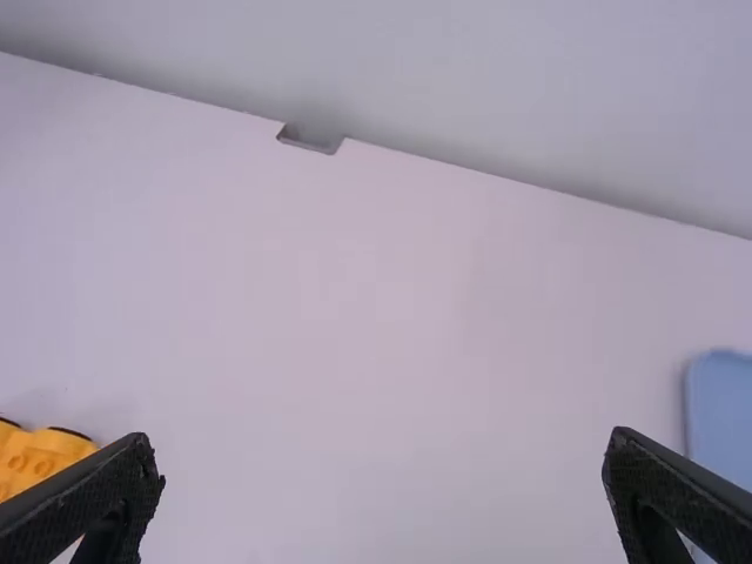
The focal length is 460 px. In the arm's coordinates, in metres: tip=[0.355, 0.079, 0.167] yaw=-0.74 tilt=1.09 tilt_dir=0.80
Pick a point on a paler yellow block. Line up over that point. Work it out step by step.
Paler yellow block: at (32, 455)
Where the gripper would land: (365, 562)
Offset right in the image: about -0.192 m
Offset up in the image: about 0.050 m
Image right, in the arm's axes = (cos(yaw), sin(yaw)) = (cos(-0.74), sin(-0.74)) = (0.738, -0.674)
Image up, in the arm's axes = (-sin(yaw), cos(yaw)) = (0.674, 0.738)
Move = offset right * image right + offset up * image up = -0.192 * (0.738, -0.674) + 0.050 * (0.674, 0.738) = (-0.108, 0.166) m
Goal = tip + move = (0.355, 0.079) + (-0.108, 0.166) = (0.247, 0.245) m
Distance to move = sqrt((-0.108)^2 + 0.166^2) = 0.198 m
Already lined up (within 0.02 m)? 0.198 >= 0.02, so no
